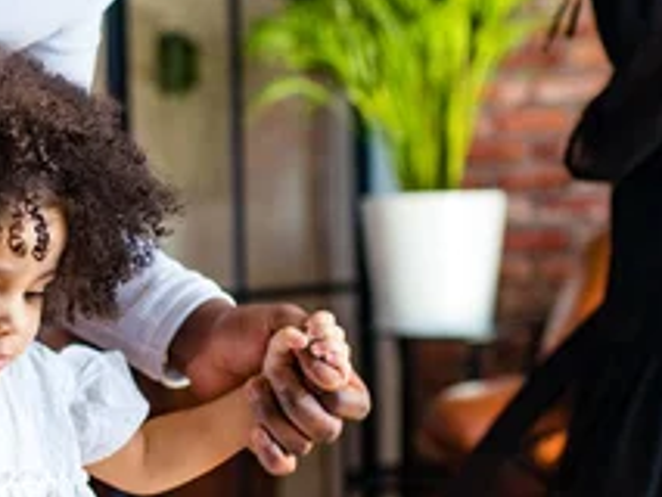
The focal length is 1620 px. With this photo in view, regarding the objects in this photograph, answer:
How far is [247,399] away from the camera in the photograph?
1.15m

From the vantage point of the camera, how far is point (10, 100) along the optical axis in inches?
41.9

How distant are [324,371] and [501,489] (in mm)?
1078

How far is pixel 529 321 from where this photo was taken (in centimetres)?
395

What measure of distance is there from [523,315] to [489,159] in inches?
15.4

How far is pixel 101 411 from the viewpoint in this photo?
1.22 meters

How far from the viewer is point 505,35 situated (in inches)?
143

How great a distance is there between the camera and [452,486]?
2.15 m

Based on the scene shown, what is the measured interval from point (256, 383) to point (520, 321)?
2879 mm

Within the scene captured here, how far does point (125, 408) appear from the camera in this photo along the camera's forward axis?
4.03 feet

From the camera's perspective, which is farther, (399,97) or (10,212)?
(399,97)

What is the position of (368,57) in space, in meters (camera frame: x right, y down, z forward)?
(0.08, -0.43, 3.68)

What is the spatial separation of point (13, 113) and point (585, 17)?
3075mm

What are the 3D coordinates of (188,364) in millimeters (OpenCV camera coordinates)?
(-106, 87, 1201)

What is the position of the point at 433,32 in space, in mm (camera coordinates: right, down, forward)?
(219, -469, 3591)

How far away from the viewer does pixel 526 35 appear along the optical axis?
4027 millimetres

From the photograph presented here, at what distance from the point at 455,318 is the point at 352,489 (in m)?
0.67

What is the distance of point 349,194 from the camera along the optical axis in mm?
4262

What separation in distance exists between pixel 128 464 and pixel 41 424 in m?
0.09

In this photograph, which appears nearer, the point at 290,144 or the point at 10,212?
the point at 10,212
